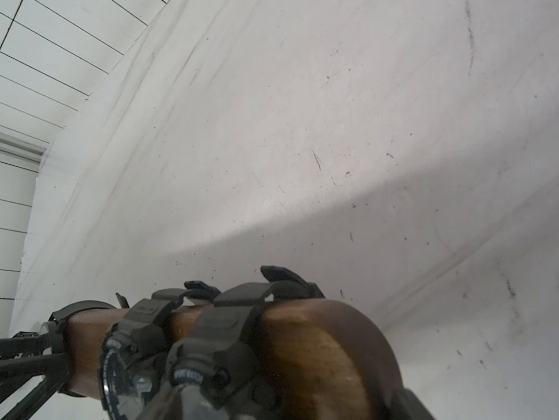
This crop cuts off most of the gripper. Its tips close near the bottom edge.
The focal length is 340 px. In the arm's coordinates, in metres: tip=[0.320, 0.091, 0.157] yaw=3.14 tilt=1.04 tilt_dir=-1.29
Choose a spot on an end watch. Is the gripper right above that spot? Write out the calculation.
End watch: pixel (234, 414)
Spot straight below the gripper: (300, 408)
Gap right in the image ≈ -0.017 m
Gap up in the image ≈ -0.001 m
Image right, in the arm's axes = (cos(yaw), sin(yaw)) = (cos(3.14), sin(3.14)) = (-1.000, 0.002)
Image up, in the arm's axes = (-sin(yaw), cos(yaw)) = (-0.002, -1.000)
Move = gap right · image right + gap up · image up = -0.017 · (-1.000, 0.002) + (-0.001) · (-0.002, -1.000) = (0.017, 0.001) m
Target = tip + move = (0.320, 0.091) + (0.017, 0.001) = (0.337, 0.092) m
Length of the move = √(0.017² + 0.001²) = 0.017 m
Lined up (within 0.02 m)? 0.017 < 0.02, so yes
